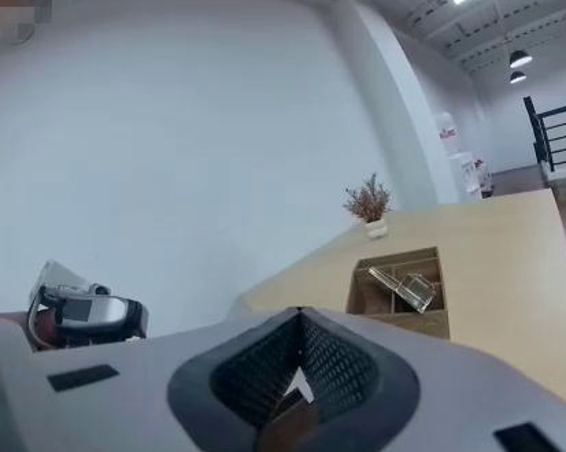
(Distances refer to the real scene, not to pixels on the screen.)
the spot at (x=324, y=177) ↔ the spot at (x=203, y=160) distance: 64.3 cm
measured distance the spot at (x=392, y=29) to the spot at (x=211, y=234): 286.4 cm
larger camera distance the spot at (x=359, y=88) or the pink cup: Not in the image
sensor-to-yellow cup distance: No yellow cup in this image
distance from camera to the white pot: 84.3 cm
